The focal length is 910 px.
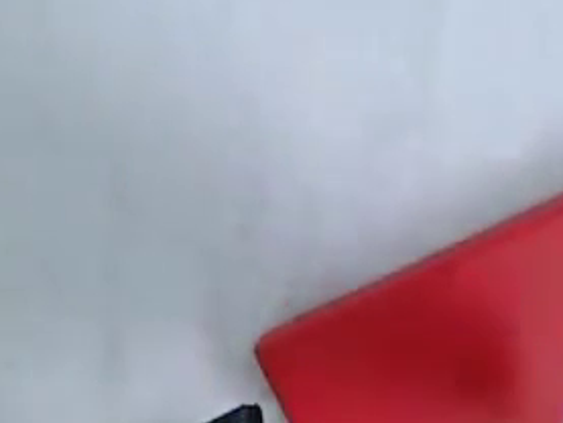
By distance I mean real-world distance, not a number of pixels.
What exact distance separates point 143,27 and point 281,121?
25 mm

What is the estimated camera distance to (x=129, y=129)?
144 millimetres

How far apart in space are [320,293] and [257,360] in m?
0.015

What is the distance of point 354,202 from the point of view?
142 mm

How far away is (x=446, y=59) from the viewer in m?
0.138

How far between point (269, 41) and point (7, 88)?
0.135 ft

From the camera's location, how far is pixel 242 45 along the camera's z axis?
14.0 centimetres

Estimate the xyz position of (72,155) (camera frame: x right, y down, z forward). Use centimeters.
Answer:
(-3.3, -0.9, 14.6)

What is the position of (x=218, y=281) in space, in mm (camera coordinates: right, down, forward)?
(-10, 11, 146)

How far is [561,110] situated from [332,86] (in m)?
0.034

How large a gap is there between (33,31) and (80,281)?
0.128 ft

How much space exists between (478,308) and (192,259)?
4.6cm

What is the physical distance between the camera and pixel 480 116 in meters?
0.139

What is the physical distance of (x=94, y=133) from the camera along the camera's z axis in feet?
0.474

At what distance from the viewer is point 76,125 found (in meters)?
0.145

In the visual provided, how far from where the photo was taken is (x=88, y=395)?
151 millimetres

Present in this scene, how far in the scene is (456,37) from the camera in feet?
0.450

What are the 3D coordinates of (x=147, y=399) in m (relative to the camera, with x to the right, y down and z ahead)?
(-0.022, 0.031, 0.150)
